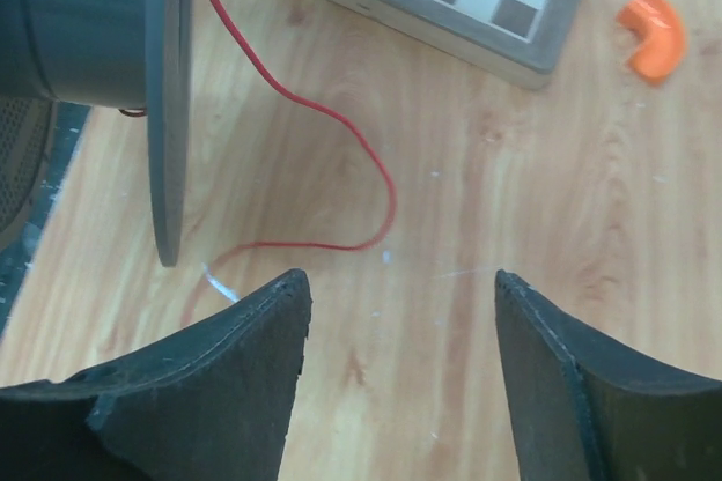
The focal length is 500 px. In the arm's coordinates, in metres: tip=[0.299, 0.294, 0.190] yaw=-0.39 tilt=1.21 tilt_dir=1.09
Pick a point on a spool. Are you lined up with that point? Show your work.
Spool: pixel (63, 24)
Spot straight below the gripper: (353, 343)
Offset right in the picture ~ -0.106 m
Offset up in the picture ~ 0.076 m
Picture right, in the arm's axes = (cos(yaw), sin(yaw)) = (cos(-0.39), sin(-0.39)) = (0.925, -0.380)
Picture up, in the arm's axes = (-sin(yaw), cos(yaw)) = (0.380, 0.925)
Move = offset right * picture right + offset up * picture up = -0.106 * (0.925, -0.380) + 0.076 * (0.380, 0.925) = (-0.069, 0.111) m
New position = tip + move = (0.299, 0.294) + (-0.069, 0.111) = (0.230, 0.405) m
Length of the move = sqrt((-0.069)**2 + 0.111**2) = 0.131 m
Lined up (within 0.02 m)? 0.131 >= 0.02, so no
